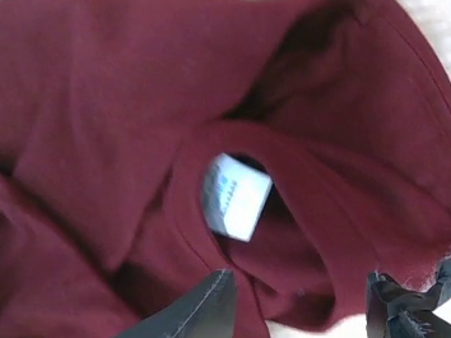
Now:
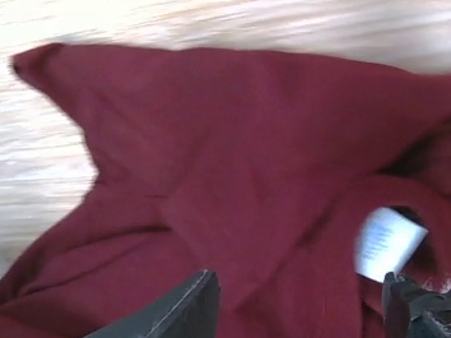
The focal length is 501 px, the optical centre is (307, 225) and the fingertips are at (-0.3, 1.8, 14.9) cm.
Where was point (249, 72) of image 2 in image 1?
[73, 19]
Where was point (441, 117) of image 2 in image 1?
[280, 44]
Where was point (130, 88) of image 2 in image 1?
out of view
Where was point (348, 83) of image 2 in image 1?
[182, 20]
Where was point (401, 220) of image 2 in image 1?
[242, 167]
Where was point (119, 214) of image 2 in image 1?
out of view
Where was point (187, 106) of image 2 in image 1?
[13, 66]
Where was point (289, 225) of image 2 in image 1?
[139, 187]
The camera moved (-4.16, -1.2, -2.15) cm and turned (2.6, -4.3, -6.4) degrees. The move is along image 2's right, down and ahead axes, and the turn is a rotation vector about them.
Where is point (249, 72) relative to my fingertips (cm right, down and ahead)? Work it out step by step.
In image 1: (73, 19)
Lens distortion: small
Without the rotation = (73, 19) rotated by (-2.6, 4.3, 6.4) degrees = (143, 29)
Disparity in x = 143 − 249 = -106 px
Pixels from centre = 143 − 307 = -164 px
Depth = (focal length × move right − pixels from centre × move ahead) / disparity = (501 × (-4.16) − (-164) × (-2.15)) / (-106) = (-2084.16 − 352.6) / (-106) = -2436.76 / (-106) = 23.0 cm
Right of the camera = (x − centre x) × depth / focal length = (249 − 307) × 23.0 / 501 = -2.7 cm
Down from the camera = (y − centre y) × depth / focal length = (72 − 225) × 23.0 / 501 = -7.0 cm
From the fingertips = (right, down, depth) − fingertips = (-2.7, -7.0, 23.0) − (-0.3, 1.8, 14.9) = (-2.4, -8.8, 8.1) cm
If I closed now, would that point be between the fingertips? no
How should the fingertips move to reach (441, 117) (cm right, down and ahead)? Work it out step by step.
In image 1: (280, 44)
Lens distortion: small
Without the rotation = (280, 44) rotated by (-2.6, 4.3, 6.4) degrees = (336, 69)
Disparity in x = 336 − 441 = -105 px
Pixels from centre = 336 − 307 = 29 px
Depth = (focal length × move right − pixels from centre × move ahead) / disparity = (501 × (-4.16) − 29 × (-2.15)) / (-105) = (-2084.16 − (-62.35)) / (-105) = -2021.81 / (-105) = 19.3 cm
Right of the camera = (x − centre x) × depth / focal length = (441 − 307) × 19.3 / 501 = 5.2 cm
Down from the camera = (y − centre y) × depth / focal length = (117 − 225) × 19.3 / 501 = -4.2 cm
From the fingertips = (right, down, depth) − fingertips = (5.2, -4.2, 19.3) − (-0.3, 1.8, 14.9) = (5.5, -6.0, 4.4) cm
If I closed now, would that point be between the fingertips? no
